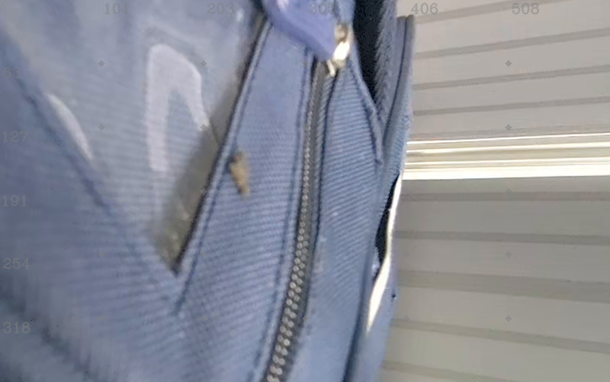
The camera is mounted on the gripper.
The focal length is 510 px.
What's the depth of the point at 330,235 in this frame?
5.3 inches.
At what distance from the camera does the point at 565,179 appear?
30.8 inches.
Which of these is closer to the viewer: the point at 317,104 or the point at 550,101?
The point at 317,104.
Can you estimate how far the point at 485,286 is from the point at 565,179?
6.4 inches.
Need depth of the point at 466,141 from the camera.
31.8 inches.
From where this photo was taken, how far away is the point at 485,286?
29.6 inches.
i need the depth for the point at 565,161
30.5 inches.
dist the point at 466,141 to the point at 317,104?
27.7 inches.
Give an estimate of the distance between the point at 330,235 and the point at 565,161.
28.0 inches.
